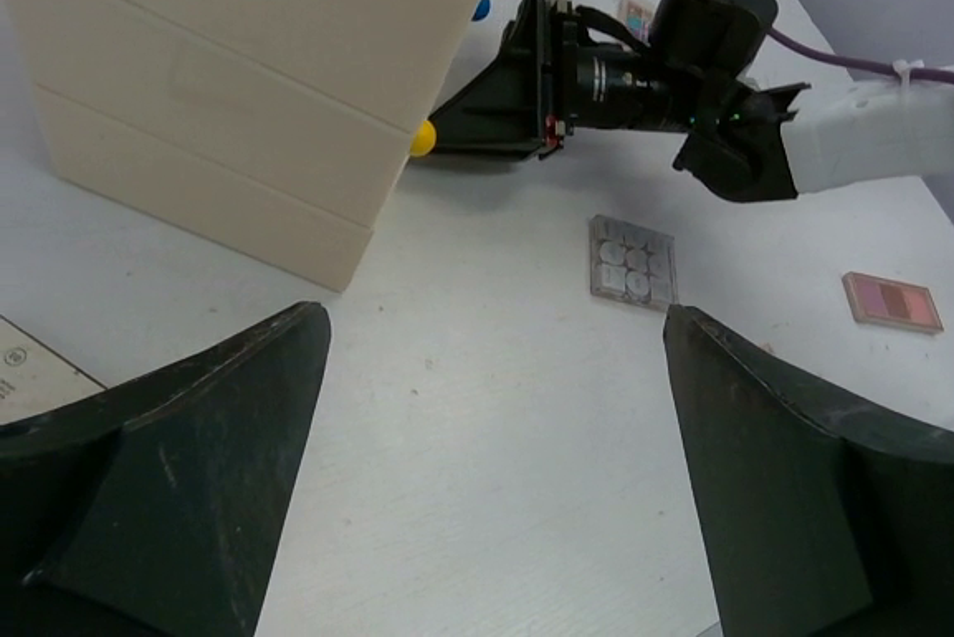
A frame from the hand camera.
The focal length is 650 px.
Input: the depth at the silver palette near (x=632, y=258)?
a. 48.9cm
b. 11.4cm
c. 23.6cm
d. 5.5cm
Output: a.
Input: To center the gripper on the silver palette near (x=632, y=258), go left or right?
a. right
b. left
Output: a.
